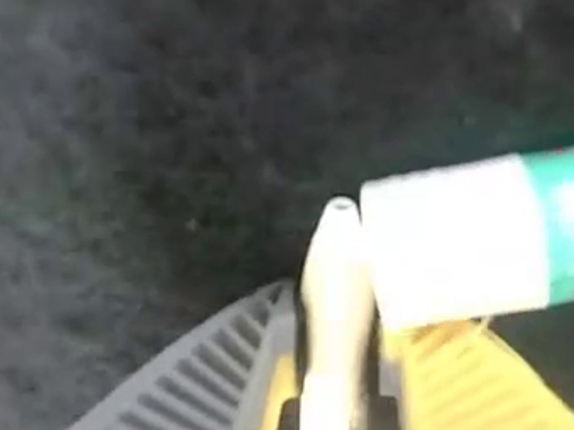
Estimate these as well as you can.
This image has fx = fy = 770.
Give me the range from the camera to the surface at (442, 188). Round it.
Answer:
About 5in.
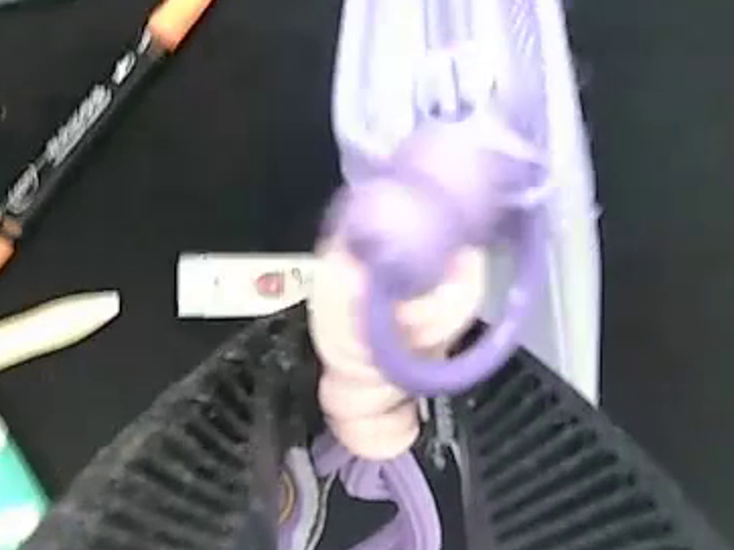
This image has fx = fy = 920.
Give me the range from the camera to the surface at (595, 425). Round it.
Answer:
About 4in.
